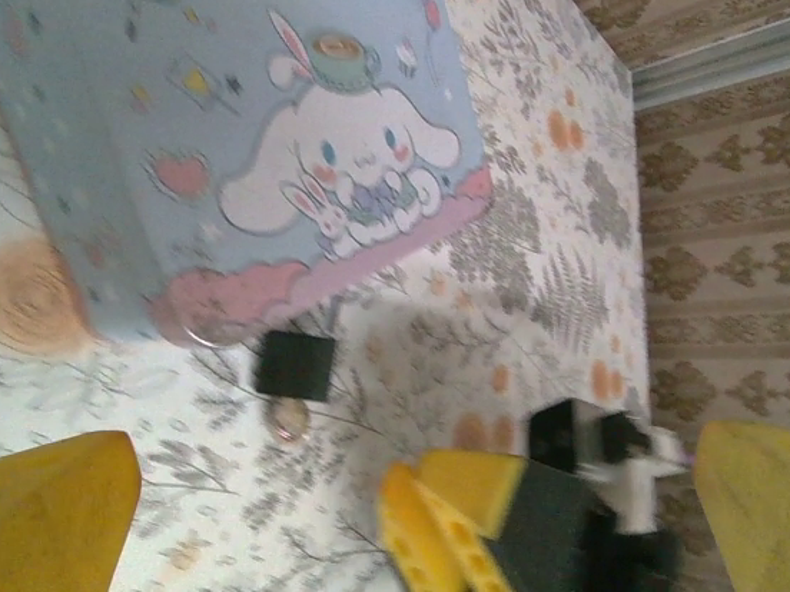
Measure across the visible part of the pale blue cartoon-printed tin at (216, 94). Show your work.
True size ≈ 18.0 cm
Endpoints: (20, 154), (447, 24)
Apparent size = √((447 - 20)² + (154 - 24)²) = 446 px
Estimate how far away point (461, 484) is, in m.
0.208
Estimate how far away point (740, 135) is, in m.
0.673
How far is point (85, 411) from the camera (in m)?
0.193
